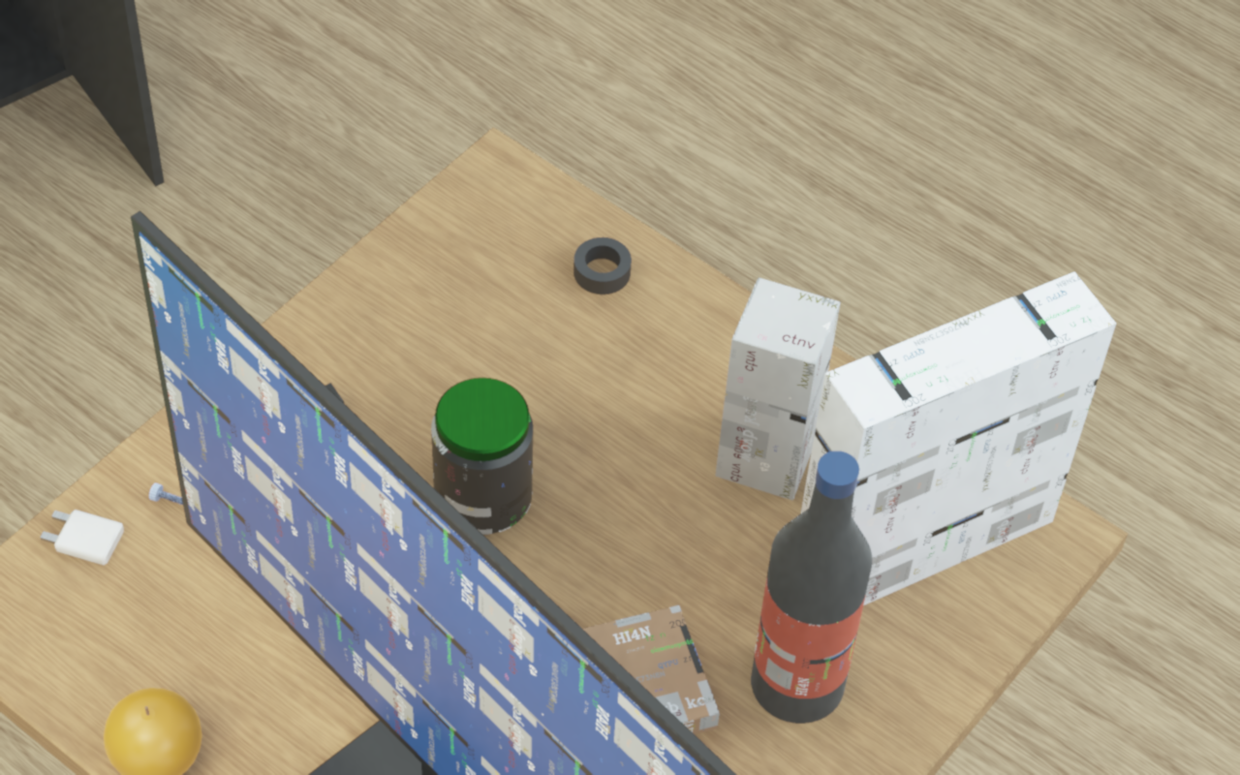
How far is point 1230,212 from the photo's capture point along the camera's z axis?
11.530 feet

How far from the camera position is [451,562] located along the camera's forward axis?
154.0cm

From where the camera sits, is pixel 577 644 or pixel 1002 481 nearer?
pixel 577 644

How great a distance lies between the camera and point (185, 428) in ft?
5.900

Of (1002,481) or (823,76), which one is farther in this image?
(823,76)

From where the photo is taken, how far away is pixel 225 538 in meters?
1.873

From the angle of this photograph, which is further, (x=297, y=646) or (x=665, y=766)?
(x=297, y=646)

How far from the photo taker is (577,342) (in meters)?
2.194

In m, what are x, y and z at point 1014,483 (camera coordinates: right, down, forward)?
(0.320, 0.078, 2.006)

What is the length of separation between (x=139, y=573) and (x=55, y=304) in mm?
1377

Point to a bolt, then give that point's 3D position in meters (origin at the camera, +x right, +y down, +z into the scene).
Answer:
(159, 493), at (-0.385, 0.089, 2.069)

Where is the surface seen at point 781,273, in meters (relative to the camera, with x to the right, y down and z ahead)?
(0.222, -0.157, 3.415)

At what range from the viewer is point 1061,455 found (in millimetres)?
2009

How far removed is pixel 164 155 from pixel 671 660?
176.1 cm

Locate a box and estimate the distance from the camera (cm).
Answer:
(964, 429), 189.1 cm

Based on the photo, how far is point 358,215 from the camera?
3449 millimetres

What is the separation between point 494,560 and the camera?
4.879 feet

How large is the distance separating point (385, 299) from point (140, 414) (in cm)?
110.4

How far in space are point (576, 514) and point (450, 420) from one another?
15.9 cm
